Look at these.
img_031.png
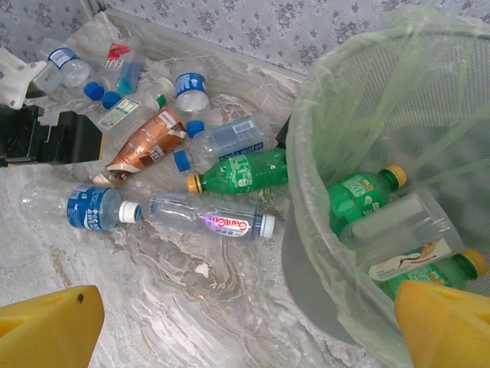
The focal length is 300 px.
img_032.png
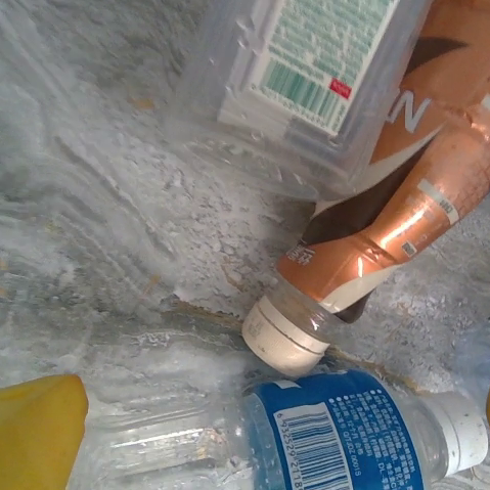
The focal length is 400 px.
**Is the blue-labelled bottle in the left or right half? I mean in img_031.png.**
Left.

